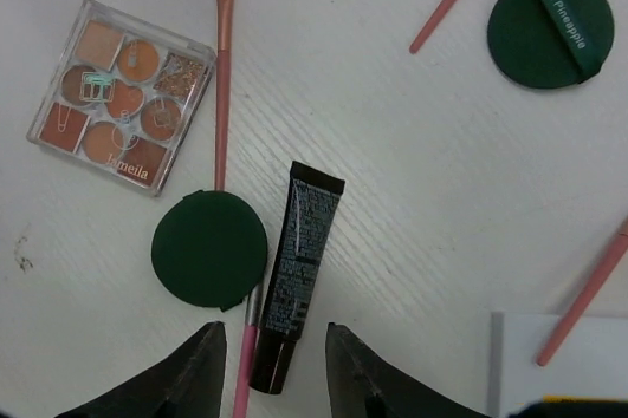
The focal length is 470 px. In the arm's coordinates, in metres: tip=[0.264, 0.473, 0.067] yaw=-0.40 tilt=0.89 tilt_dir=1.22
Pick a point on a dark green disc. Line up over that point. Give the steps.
Dark green disc: at (209, 248)
Spot straight below the gripper: (282, 321)
Gap right in the picture ~ -0.033 m
Gap up in the picture ~ 0.032 m
Picture right, in the arm's axes = (cos(yaw), sin(yaw)) = (cos(-0.40), sin(-0.40)) = (0.921, -0.389)
Picture up, in the arm's axes = (-sin(yaw), cos(yaw)) = (0.389, 0.921)
Move = gap right * picture right + gap up * picture up = -0.033 * (0.921, -0.389) + 0.032 * (0.389, 0.921) = (-0.018, 0.042) m
New position = tip + move = (0.264, 0.473) + (-0.018, 0.042) = (0.246, 0.515) m
Length of the move = sqrt((-0.018)**2 + 0.042**2) = 0.046 m
Lined up already (within 0.02 m)? 0.046 >= 0.02, so no
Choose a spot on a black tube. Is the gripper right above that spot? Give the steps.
Black tube: at (296, 259)
Spot straight below the gripper: (282, 321)
Gap right in the picture ~ 0.005 m
Gap up in the picture ~ 0.026 m
Picture right, in the arm's axes = (cos(yaw), sin(yaw)) = (cos(-0.40), sin(-0.40)) = (0.921, -0.389)
Picture up, in the arm's axes = (-sin(yaw), cos(yaw)) = (0.389, 0.921)
Move = gap right * picture right + gap up * picture up = 0.005 * (0.921, -0.389) + 0.026 * (0.389, 0.921) = (0.015, 0.022) m
New position = tip + move = (0.264, 0.473) + (0.015, 0.022) = (0.279, 0.495) m
Length of the move = sqrt(0.015**2 + 0.022**2) = 0.027 m
Lined up (within 0.02 m)? 0.027 >= 0.02, so no
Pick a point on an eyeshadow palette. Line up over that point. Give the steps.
Eyeshadow palette: at (121, 96)
Spot straight below the gripper: (282, 321)
Gap right in the picture ~ -0.073 m
Gap up in the picture ~ 0.101 m
Picture right, in the arm's axes = (cos(yaw), sin(yaw)) = (cos(-0.40), sin(-0.40)) = (0.921, -0.389)
Picture up, in the arm's axes = (-sin(yaw), cos(yaw)) = (0.389, 0.921)
Move = gap right * picture right + gap up * picture up = -0.073 * (0.921, -0.389) + 0.101 * (0.389, 0.921) = (-0.028, 0.121) m
New position = tip + move = (0.264, 0.473) + (-0.028, 0.121) = (0.236, 0.594) m
Length of the move = sqrt((-0.028)**2 + 0.121**2) = 0.124 m
Lined up already (within 0.02 m)? 0.124 >= 0.02, so no
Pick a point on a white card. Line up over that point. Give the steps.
White card: at (574, 359)
Spot straight below the gripper: (282, 321)
Gap right in the picture ~ 0.123 m
Gap up in the picture ~ -0.016 m
Picture right, in the arm's axes = (cos(yaw), sin(yaw)) = (cos(-0.40), sin(-0.40)) = (0.921, -0.389)
Picture up, in the arm's axes = (-sin(yaw), cos(yaw)) = (0.389, 0.921)
Move = gap right * picture right + gap up * picture up = 0.123 * (0.921, -0.389) + (-0.016) * (0.389, 0.921) = (0.107, -0.063) m
New position = tip + move = (0.264, 0.473) + (0.107, -0.063) = (0.371, 0.410) m
Length of the move = sqrt(0.107**2 + (-0.063)**2) = 0.124 m
Lined up already (within 0.02 m)? 0.124 >= 0.02, so no
